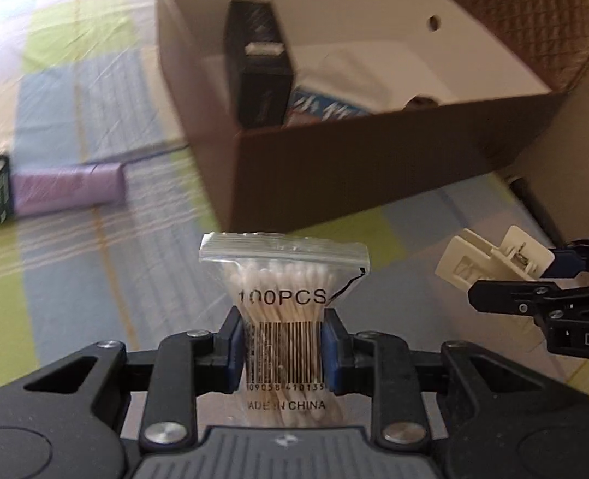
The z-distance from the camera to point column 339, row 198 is 312 millimetres.
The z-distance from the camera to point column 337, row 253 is 166 millimetres.
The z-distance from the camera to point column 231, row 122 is 210 millimetres.
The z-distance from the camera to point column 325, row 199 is 303 millimetres.
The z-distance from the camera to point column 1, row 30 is 406 millimetres.
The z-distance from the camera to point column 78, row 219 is 296 millimetres.
